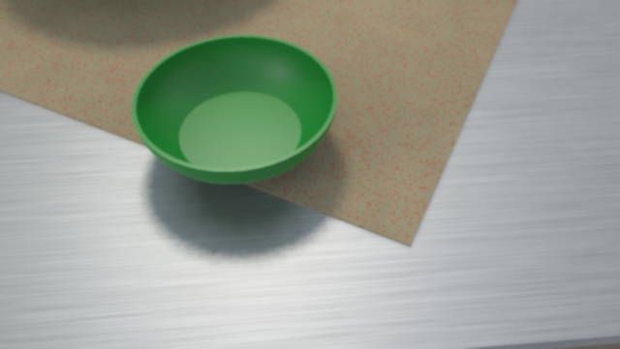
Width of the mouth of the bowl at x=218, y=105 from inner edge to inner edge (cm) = 8.4
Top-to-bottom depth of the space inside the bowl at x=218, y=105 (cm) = 2.2
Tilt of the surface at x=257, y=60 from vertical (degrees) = 32
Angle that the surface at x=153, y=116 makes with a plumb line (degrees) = 35
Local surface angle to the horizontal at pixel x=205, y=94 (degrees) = 37
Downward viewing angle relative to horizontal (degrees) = 49
